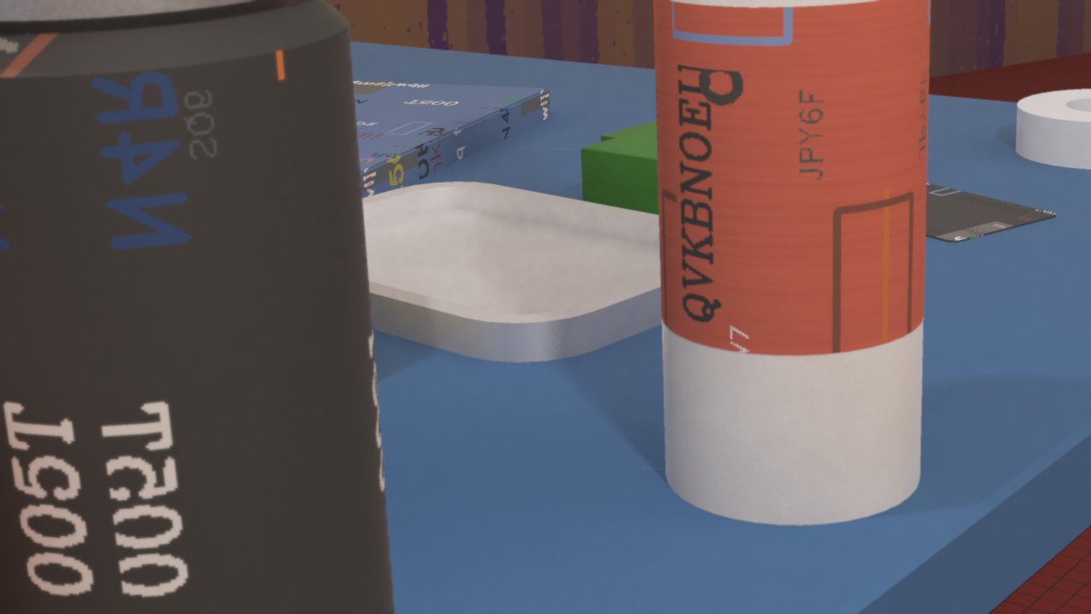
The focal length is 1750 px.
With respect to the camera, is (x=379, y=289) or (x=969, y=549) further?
(x=379, y=289)

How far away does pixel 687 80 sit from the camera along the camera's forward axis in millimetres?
372

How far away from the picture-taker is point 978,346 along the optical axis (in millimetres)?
498

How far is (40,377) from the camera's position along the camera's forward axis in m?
0.244

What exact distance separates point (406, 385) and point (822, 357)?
0.149m

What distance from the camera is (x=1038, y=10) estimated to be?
4.536 meters

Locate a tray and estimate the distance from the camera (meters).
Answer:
[509, 270], 0.582 meters

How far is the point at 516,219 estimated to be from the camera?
2.120 feet

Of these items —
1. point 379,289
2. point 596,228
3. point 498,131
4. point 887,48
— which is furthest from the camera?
point 498,131

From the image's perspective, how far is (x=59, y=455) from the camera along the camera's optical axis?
0.248 m

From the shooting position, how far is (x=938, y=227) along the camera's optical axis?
2.029ft

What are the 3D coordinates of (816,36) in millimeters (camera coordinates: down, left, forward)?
(-55, -55, 357)

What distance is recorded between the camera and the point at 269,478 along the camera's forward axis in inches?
10.05

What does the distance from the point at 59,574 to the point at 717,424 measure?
0.175 metres

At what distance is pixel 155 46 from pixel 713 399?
0.187 meters

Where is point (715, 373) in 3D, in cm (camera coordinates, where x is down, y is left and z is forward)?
(1.5, -3.8, 38.7)

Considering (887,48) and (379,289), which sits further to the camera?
(379,289)

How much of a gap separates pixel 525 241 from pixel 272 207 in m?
0.371
